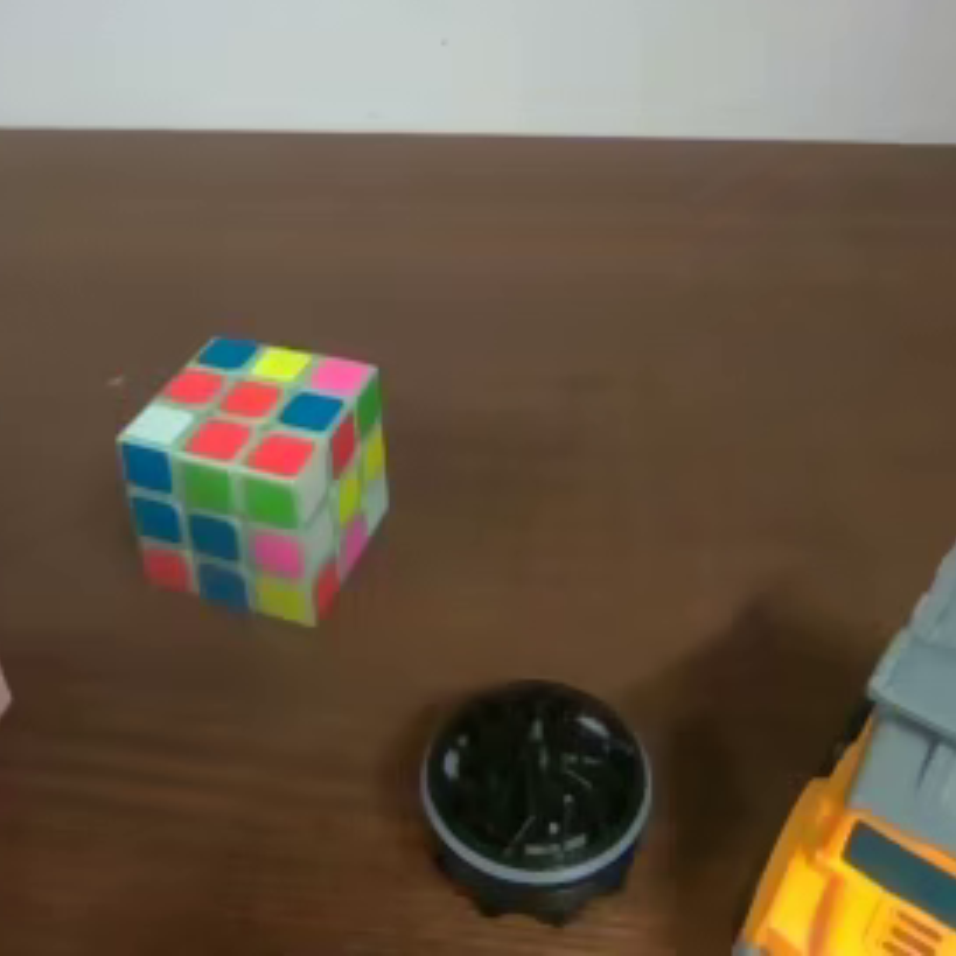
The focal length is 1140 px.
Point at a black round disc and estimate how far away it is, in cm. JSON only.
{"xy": [534, 786], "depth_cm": 25.4}
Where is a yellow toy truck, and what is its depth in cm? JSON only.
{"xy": [947, 803], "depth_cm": 19.7}
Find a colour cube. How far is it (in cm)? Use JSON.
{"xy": [253, 474], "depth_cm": 30.1}
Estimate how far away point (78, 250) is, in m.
0.527
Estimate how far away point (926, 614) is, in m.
0.239
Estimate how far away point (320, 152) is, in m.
0.614
